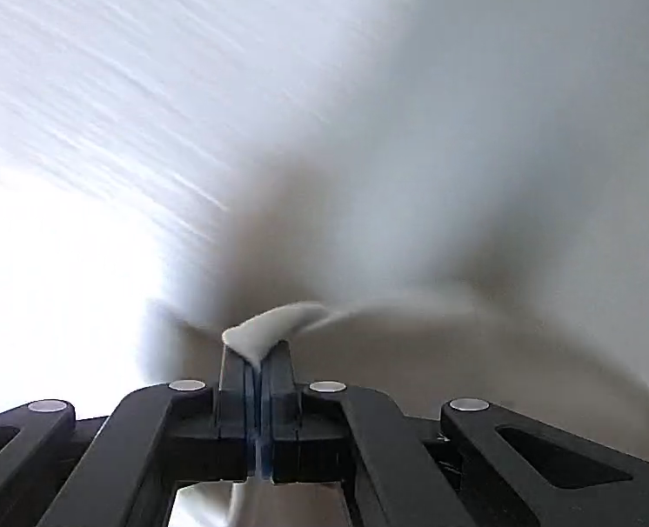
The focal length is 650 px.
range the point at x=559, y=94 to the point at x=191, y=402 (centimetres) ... 62.4
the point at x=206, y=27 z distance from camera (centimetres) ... 77.5
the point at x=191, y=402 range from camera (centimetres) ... 10.1
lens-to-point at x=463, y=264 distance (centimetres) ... 80.5
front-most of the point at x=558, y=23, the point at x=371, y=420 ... point at x=371, y=420
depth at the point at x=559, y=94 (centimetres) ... 63.0
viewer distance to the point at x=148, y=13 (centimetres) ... 76.3
